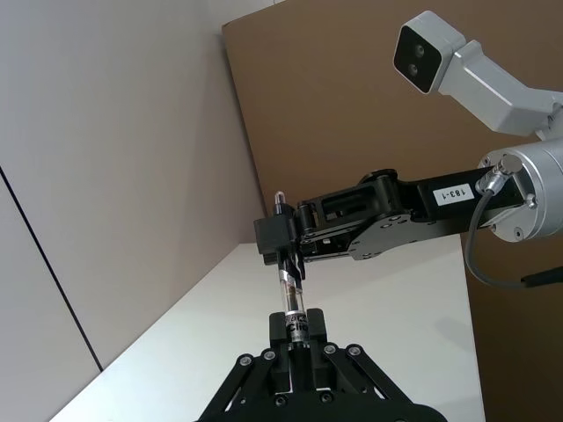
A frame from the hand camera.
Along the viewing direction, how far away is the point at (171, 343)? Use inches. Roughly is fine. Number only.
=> 21
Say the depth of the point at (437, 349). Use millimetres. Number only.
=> 421
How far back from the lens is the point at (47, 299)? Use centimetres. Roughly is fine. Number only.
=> 46
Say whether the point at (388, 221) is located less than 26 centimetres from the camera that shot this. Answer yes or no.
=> Yes
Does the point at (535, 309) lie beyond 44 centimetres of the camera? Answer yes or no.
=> Yes
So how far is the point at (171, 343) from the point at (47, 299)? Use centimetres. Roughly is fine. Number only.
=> 19
